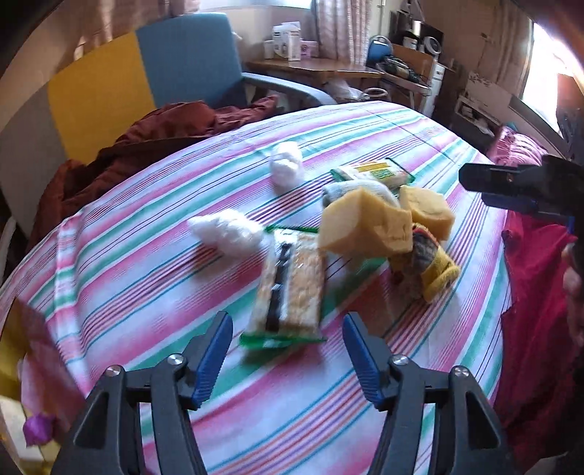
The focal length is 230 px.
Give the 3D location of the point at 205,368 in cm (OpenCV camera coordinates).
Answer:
(-3.1, 4.3, 7.3)

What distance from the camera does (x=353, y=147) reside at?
1.062 ft

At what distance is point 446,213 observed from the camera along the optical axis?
0.193m

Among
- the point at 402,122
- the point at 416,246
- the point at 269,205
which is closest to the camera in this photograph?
the point at 416,246

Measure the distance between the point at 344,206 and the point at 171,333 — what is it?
166 mm

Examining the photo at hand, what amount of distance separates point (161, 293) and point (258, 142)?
269 mm

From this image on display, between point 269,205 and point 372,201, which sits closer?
point 372,201

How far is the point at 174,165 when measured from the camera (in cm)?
29.7

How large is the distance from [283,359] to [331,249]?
3.55 inches

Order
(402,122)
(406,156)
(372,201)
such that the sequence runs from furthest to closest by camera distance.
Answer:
1. (402,122)
2. (406,156)
3. (372,201)

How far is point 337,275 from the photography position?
0.195m

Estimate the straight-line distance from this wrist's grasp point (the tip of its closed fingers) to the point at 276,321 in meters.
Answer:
0.027

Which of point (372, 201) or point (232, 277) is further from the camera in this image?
point (232, 277)

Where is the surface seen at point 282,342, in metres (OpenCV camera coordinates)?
(-0.003, 0.062, 0.153)

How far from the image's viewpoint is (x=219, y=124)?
1.345 feet

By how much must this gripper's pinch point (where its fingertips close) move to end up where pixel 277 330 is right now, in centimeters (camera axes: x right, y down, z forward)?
(-0.7, 1.7, 2.2)

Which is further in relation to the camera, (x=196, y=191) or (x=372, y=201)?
(x=196, y=191)

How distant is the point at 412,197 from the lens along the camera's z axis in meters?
0.214

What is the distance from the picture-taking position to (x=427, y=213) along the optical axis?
197mm

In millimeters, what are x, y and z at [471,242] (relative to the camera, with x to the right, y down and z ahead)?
(236, -17, 216)

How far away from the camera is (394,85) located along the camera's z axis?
117.5cm

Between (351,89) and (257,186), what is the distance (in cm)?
101.8

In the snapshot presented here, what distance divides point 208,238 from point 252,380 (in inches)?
4.82

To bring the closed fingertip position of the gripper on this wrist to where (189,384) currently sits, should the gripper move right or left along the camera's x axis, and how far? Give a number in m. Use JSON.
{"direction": "left", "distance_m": 0.033}

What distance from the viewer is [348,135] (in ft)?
1.150

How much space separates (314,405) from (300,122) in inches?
16.92

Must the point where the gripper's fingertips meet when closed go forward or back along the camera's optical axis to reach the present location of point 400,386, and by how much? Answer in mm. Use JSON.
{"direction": "back", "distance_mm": 71}
